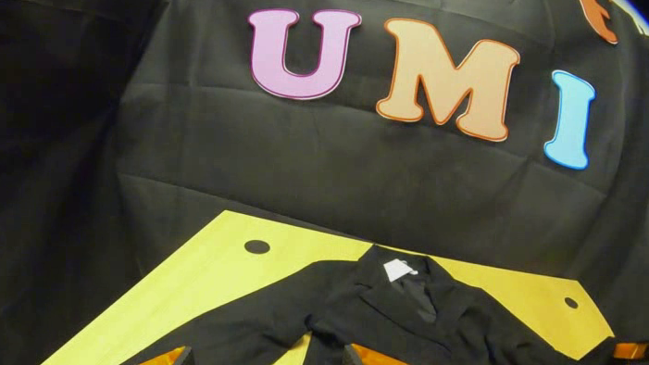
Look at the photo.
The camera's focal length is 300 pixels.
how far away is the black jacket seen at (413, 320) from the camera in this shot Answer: Approximately 39.4cm.
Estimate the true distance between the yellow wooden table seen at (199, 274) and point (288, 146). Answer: 42.1cm
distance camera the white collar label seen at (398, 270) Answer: 51.7cm from the camera.
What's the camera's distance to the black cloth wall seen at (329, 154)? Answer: 70.3cm.
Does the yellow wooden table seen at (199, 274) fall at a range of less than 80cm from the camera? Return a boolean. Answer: true
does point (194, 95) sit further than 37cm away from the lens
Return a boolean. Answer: true
